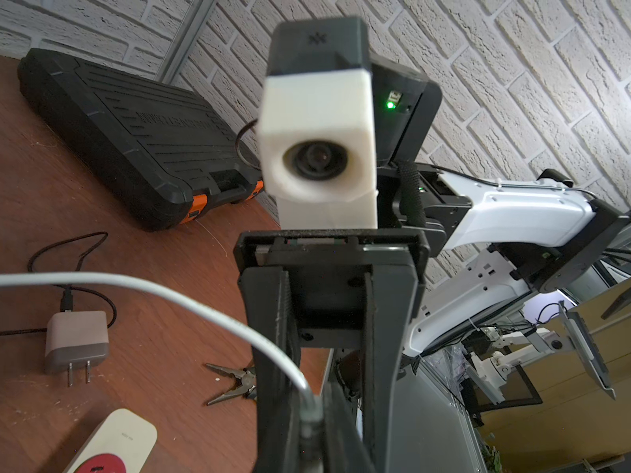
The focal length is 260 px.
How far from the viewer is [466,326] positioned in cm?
41.3

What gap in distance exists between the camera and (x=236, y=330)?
84 millimetres

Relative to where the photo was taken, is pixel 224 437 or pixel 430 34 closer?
pixel 224 437

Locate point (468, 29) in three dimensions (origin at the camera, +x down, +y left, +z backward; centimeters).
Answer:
(-39.4, -31.0, -54.9)

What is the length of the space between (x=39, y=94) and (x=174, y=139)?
15.9 cm

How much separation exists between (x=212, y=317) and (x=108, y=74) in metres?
0.51

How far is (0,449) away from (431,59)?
0.79 meters

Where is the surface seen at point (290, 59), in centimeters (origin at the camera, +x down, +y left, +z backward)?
(-5.3, 0.8, -8.6)

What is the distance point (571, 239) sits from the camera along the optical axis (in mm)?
312

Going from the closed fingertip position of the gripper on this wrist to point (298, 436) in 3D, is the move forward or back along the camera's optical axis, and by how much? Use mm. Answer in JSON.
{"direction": "back", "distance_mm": 21}

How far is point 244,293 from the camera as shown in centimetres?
10.7

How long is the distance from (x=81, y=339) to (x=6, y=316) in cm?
6.5

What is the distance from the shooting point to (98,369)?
0.814ft

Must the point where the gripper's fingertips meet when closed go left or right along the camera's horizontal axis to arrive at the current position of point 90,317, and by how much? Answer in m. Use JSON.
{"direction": "left", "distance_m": 0.209}

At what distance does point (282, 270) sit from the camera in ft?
0.37

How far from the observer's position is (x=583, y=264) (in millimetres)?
318

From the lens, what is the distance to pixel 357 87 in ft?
0.27

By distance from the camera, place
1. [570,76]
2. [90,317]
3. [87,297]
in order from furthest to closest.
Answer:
[570,76] > [87,297] > [90,317]

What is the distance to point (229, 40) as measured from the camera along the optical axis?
64.2cm

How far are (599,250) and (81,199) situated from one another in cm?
63.0

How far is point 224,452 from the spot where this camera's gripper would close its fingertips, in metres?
0.27

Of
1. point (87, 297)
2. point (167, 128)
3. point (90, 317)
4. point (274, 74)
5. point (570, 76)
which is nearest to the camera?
point (274, 74)

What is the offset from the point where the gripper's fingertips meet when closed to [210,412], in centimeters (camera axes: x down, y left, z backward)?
(13.5, 11.8, -20.1)

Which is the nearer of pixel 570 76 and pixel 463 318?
pixel 463 318

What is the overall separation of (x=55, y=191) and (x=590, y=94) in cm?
91.7

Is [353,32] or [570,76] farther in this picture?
[570,76]

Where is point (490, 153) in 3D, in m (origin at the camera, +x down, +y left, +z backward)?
(-0.175, -0.394, -0.604)
